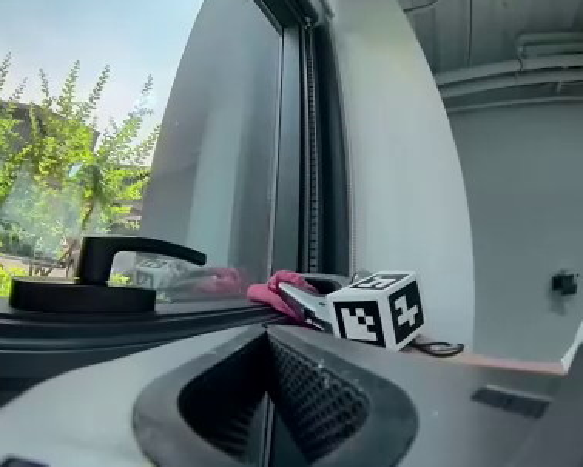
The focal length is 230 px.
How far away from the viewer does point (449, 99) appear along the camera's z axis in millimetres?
1496

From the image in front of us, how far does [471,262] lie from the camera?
0.358m

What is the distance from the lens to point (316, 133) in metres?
0.462

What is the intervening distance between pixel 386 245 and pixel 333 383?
0.401 m

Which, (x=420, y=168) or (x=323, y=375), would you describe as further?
(x=420, y=168)

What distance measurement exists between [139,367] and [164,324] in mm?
124

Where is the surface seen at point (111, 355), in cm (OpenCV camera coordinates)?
(-10.9, 8.0, 11.4)

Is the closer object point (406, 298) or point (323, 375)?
point (323, 375)

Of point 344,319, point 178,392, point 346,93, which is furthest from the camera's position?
point 346,93

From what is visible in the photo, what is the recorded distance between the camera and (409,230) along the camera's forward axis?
41.8 cm

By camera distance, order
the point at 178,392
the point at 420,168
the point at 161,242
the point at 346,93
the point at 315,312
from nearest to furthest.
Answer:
1. the point at 178,392
2. the point at 161,242
3. the point at 315,312
4. the point at 420,168
5. the point at 346,93

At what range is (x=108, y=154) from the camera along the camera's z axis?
232mm

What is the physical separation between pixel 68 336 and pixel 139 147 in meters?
0.263

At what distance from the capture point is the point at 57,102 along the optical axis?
16.4cm

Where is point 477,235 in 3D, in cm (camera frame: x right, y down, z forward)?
(134.3, 3.8, 149.1)

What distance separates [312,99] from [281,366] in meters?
0.525

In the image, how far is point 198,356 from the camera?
78 millimetres

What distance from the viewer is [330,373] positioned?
73 millimetres

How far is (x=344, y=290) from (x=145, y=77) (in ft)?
1.290

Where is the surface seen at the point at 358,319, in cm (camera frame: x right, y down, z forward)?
(6.8, 8.7, 22.9)

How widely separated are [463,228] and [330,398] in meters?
0.419

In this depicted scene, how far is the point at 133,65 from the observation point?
9.17 inches

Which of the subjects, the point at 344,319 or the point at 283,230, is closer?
the point at 344,319
